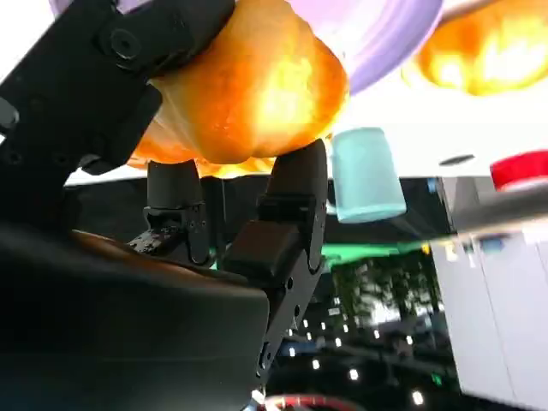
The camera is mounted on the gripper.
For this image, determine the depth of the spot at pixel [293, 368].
385.4 centimetres
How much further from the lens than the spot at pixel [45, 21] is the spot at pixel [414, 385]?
328.0 centimetres
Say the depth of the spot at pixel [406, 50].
20.5 centimetres
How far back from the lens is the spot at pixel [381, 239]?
92.7 centimetres
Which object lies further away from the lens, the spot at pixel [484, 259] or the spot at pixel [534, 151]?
the spot at pixel [484, 259]
